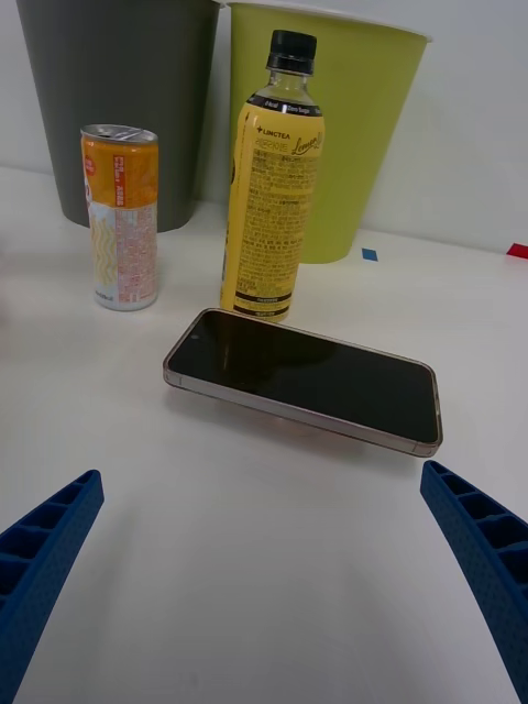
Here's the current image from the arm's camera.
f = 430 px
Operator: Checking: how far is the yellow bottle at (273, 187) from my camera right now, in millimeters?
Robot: 302 millimeters
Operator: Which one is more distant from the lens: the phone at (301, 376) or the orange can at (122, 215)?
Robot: The orange can
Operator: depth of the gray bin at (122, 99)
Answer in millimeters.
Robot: 409 millimeters
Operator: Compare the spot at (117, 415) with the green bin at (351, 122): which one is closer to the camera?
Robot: The spot at (117, 415)
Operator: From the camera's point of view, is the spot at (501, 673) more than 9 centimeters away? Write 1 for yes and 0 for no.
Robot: 1
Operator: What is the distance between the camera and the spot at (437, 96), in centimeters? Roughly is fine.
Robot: 54 centimeters
